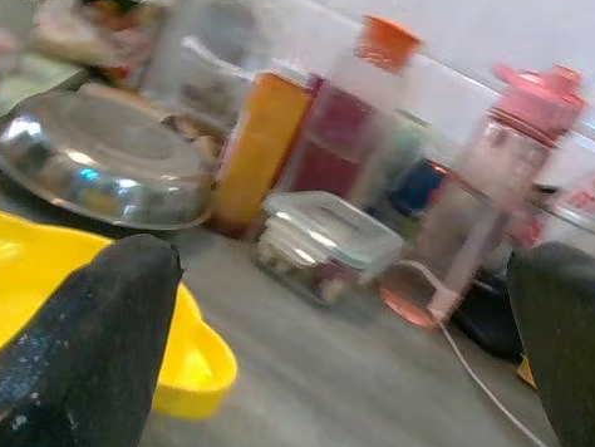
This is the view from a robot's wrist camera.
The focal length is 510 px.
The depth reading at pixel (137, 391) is 7.7 cm.
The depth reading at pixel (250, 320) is 36.3 cm.
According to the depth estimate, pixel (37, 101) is 40.2 cm from the camera.
